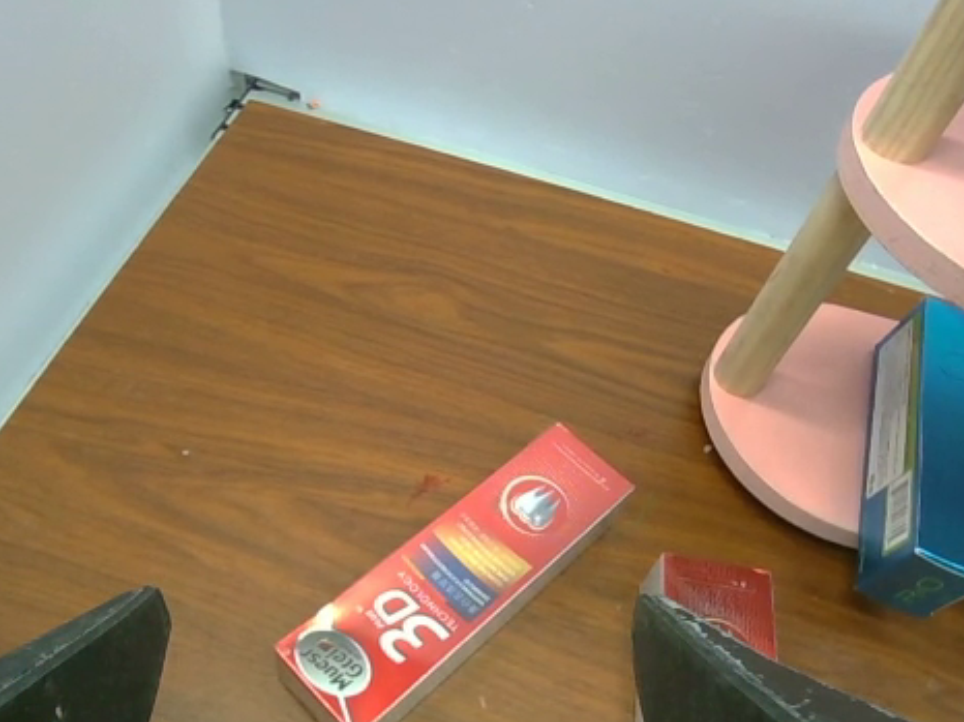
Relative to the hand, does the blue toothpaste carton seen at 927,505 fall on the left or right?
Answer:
To bring the tool in line with the blue toothpaste carton seen at 927,505, nudge it right.
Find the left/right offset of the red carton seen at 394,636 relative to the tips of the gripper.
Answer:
Centering the tool tip on the red carton seen at 394,636 calls for a sideways translation of 1.2cm to the left.
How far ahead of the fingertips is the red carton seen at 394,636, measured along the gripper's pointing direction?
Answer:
The approach depth from the fingertips to the red carton seen at 394,636 is about 11.1cm.
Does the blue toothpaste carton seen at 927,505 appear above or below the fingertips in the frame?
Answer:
In the frame, the blue toothpaste carton seen at 927,505 is above the fingertips.
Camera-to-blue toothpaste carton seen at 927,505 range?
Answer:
The blue toothpaste carton seen at 927,505 lies at roughly 39.2cm from the camera.
